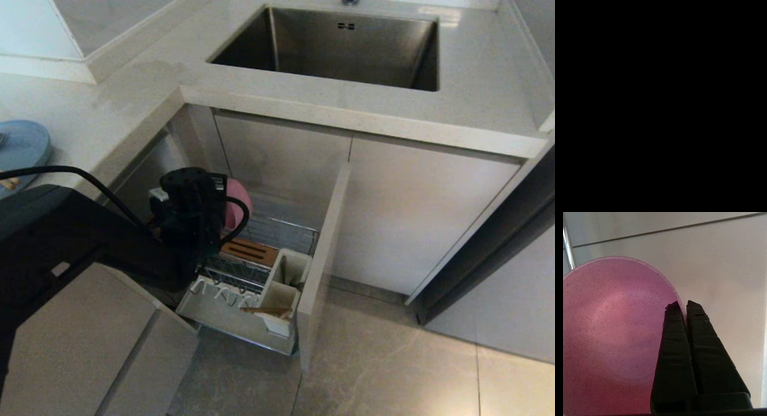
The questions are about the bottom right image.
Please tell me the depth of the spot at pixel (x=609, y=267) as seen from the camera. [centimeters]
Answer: 16.1
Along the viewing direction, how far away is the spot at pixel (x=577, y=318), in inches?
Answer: 7.1
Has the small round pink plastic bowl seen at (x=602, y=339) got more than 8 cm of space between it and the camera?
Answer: yep
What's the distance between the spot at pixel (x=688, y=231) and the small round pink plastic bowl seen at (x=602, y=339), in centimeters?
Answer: 16.2
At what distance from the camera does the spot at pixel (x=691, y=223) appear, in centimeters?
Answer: 22.2
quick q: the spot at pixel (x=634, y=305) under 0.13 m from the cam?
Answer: nope
